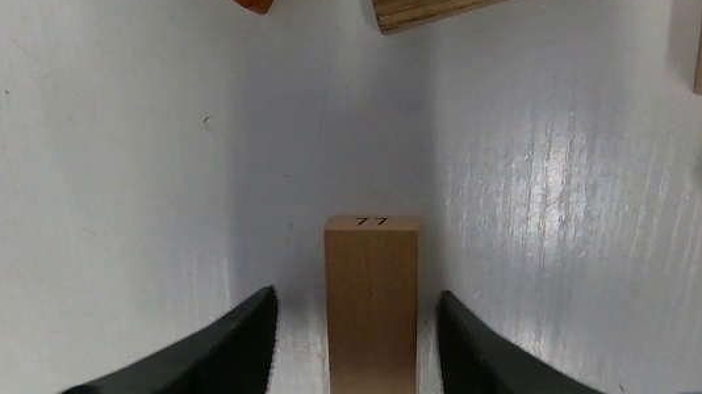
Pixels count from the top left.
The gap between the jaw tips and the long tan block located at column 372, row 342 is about 1.4 cm.
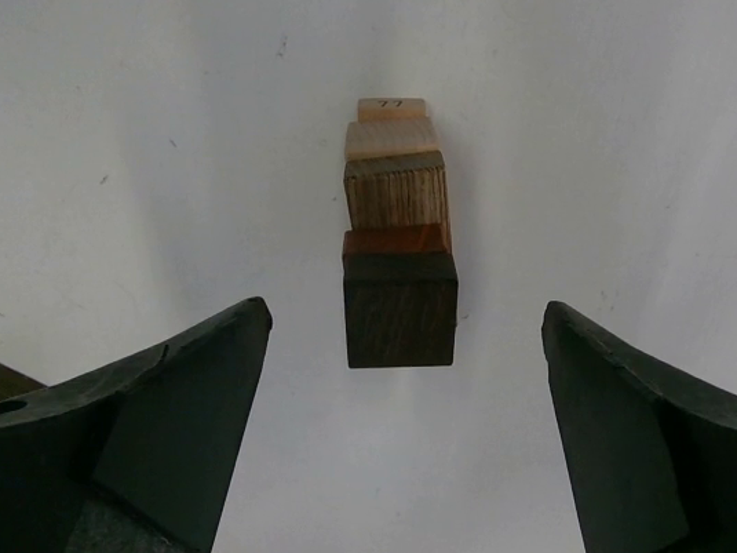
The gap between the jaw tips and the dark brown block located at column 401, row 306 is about 0.5 cm.
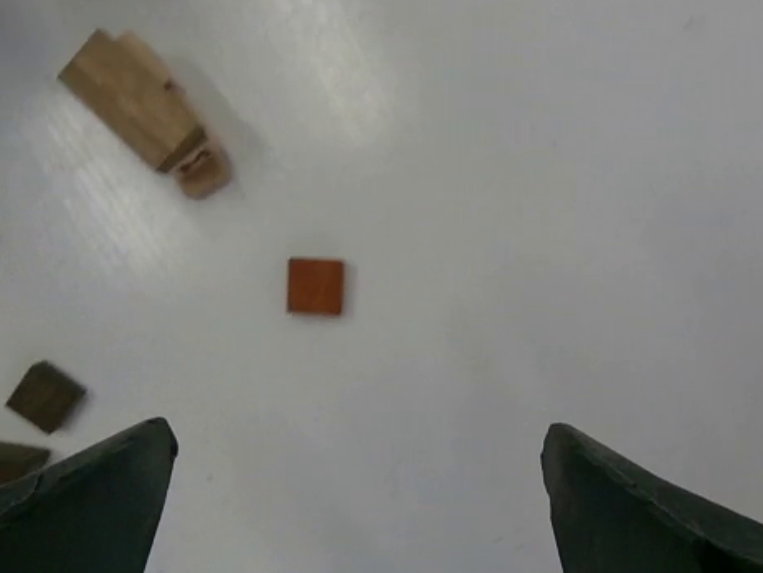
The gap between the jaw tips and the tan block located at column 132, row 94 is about 21.8 cm.
